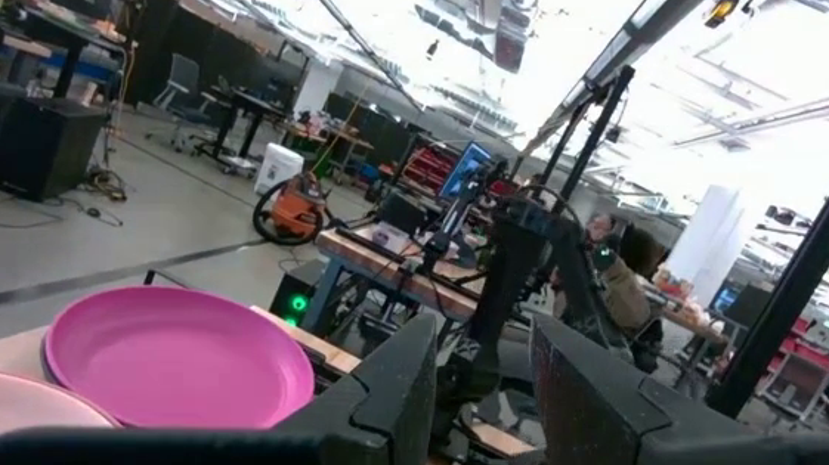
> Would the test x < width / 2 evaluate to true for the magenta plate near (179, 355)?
yes
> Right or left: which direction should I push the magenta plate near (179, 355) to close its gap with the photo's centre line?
right
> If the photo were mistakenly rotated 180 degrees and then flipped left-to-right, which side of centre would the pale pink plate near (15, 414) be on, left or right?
left
